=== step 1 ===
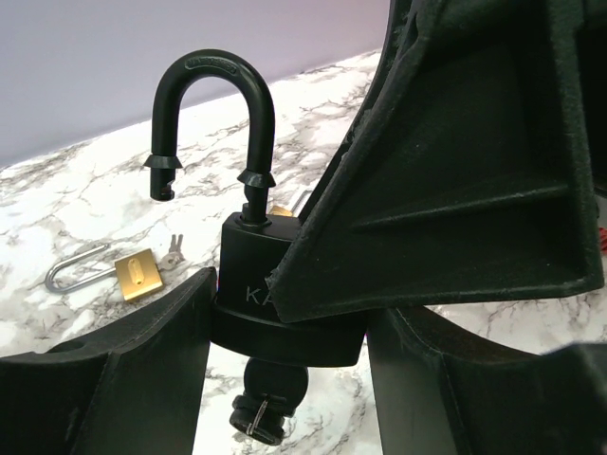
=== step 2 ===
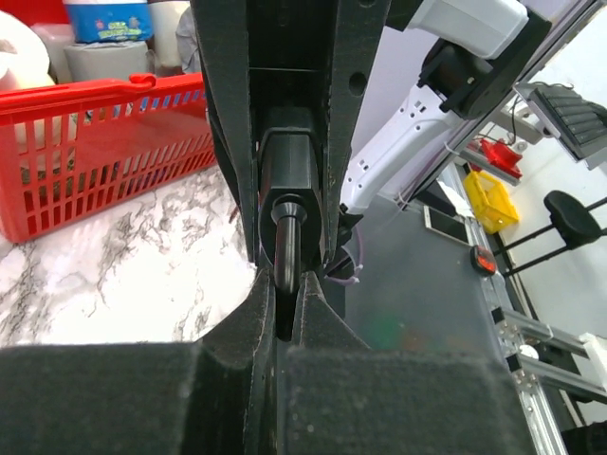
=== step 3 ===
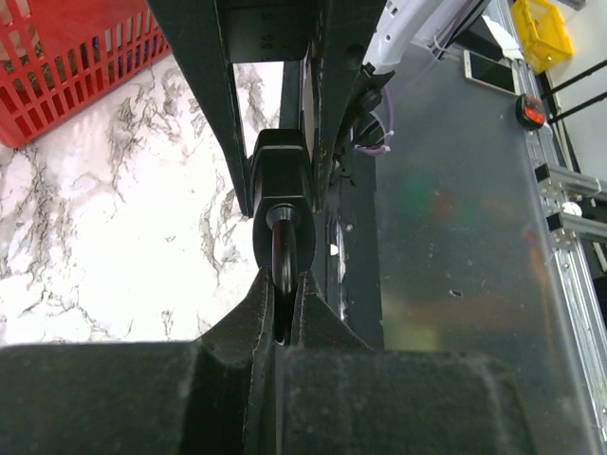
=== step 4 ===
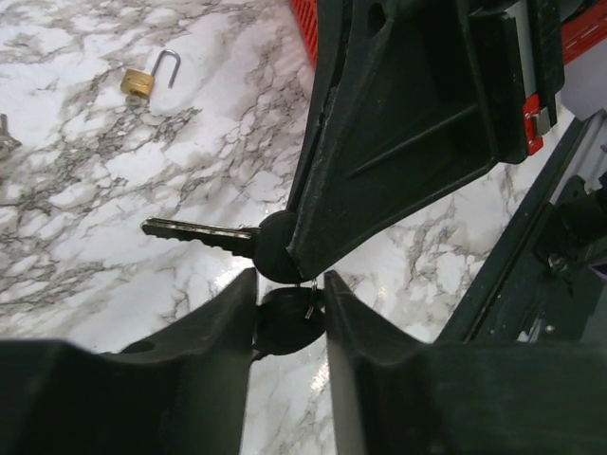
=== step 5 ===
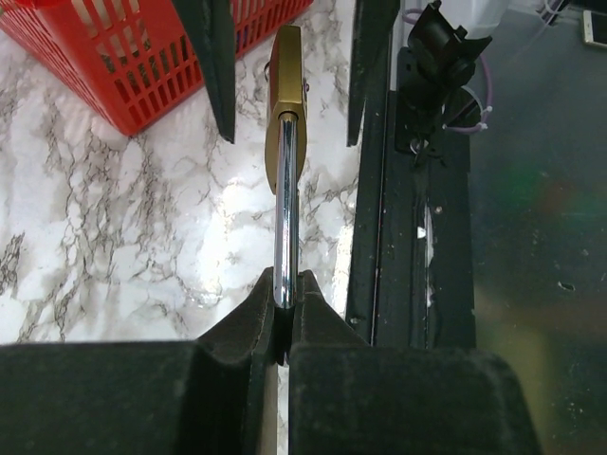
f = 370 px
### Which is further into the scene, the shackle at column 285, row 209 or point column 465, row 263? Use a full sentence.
Comparing point column 465, row 263 and the shackle at column 285, row 209, the more distant object is point column 465, row 263.

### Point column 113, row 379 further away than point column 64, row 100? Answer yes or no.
no

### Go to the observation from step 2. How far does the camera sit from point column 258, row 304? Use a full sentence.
The camera sees point column 258, row 304 at a depth of 105 millimeters.

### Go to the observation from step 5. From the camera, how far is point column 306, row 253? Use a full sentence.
Judging by eye, point column 306, row 253 is 456 millimeters from the camera.

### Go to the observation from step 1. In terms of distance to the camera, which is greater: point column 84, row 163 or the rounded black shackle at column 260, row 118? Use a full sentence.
Comparing the rounded black shackle at column 260, row 118 and point column 84, row 163, the more distant object is point column 84, row 163.

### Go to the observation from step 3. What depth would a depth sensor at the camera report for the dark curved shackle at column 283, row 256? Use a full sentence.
The depth of the dark curved shackle at column 283, row 256 is 128 millimeters.

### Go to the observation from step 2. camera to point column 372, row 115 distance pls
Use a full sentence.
Looking through the camera, point column 372, row 115 is about 778 millimeters away.

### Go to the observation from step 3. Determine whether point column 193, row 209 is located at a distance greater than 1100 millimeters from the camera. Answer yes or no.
no

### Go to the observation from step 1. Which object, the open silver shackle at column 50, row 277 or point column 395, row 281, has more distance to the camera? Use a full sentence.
Seen from the camera, of the open silver shackle at column 50, row 277 and point column 395, row 281 the further one is the open silver shackle at column 50, row 277.

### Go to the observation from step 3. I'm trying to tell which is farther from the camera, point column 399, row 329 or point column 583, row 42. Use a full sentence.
Between point column 399, row 329 and point column 583, row 42, the object deeper in the scene is point column 583, row 42.

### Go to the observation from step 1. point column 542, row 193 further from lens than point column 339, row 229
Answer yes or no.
no

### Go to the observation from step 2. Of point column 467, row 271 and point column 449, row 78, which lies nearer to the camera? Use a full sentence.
Checking point column 467, row 271 against point column 449, row 78, the one with less depth is point column 449, row 78.

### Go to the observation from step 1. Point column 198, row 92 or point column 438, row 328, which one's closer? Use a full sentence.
Out of point column 438, row 328 and point column 198, row 92, closest to the camera is point column 438, row 328.

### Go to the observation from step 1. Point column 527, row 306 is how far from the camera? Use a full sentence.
Measured from the camera, point column 527, row 306 is 451 millimeters away.

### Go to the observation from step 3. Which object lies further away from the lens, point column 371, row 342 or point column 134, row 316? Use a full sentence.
Between point column 371, row 342 and point column 134, row 316, the object deeper in the scene is point column 371, row 342.

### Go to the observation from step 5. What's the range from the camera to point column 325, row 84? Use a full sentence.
From the lens, point column 325, row 84 is about 555 millimeters away.

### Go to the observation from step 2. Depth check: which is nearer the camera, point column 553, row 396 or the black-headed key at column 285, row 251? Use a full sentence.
Out of point column 553, row 396 and the black-headed key at column 285, row 251, closest to the camera is the black-headed key at column 285, row 251.

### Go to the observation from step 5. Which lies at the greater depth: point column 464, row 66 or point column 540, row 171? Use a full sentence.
Given point column 464, row 66 and point column 540, row 171, the farther one from the lens is point column 540, row 171.

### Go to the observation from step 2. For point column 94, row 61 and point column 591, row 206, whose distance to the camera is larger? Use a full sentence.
Comparing point column 591, row 206 and point column 94, row 61, the more distant object is point column 591, row 206.

